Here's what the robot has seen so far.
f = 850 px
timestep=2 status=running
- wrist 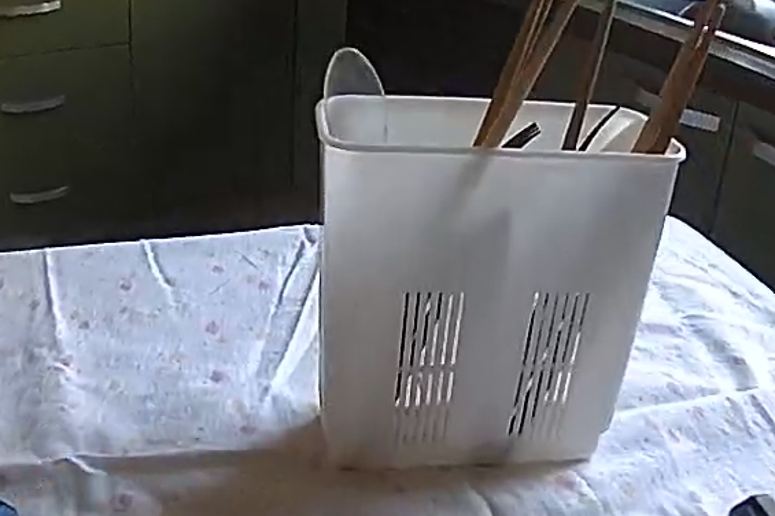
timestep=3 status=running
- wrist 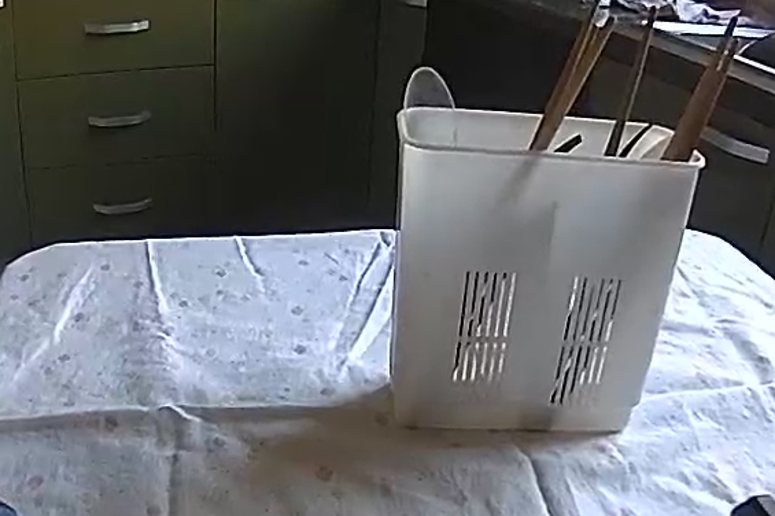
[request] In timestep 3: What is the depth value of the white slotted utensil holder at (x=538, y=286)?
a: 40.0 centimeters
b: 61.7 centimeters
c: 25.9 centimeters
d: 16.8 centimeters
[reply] a: 40.0 centimeters
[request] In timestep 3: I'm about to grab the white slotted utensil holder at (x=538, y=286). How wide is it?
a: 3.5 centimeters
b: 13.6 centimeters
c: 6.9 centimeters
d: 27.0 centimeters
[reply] b: 13.6 centimeters
